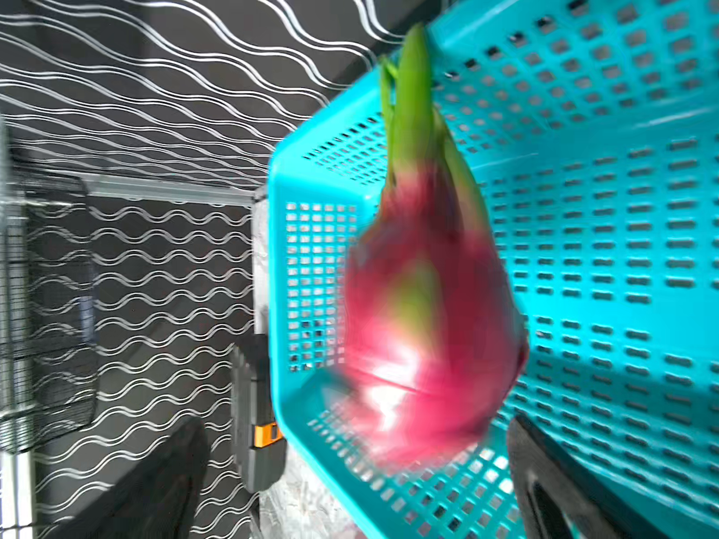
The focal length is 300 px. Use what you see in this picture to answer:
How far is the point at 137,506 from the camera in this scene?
0.067 m

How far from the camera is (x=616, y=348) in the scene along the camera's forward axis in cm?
16.7

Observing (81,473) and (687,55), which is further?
(81,473)

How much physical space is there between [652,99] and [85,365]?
83.7 cm

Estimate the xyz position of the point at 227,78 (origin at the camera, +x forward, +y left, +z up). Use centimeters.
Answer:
(30.4, 13.4, 18.1)

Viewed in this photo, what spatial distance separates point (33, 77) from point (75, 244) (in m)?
0.385

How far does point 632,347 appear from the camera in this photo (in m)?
0.162

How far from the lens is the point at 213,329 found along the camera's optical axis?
2.362 ft

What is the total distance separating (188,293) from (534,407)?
0.702 m

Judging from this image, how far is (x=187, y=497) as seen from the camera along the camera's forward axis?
85 mm

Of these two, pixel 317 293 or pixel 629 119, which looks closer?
pixel 629 119

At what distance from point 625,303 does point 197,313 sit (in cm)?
74.9

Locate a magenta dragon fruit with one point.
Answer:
(427, 317)

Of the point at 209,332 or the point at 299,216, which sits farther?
the point at 209,332

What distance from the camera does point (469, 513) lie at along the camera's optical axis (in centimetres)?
18.1

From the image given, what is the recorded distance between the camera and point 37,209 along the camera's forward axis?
0.541 m

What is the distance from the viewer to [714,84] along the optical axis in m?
0.132

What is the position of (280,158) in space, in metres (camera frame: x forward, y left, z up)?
(0.284, 0.075, 0.098)
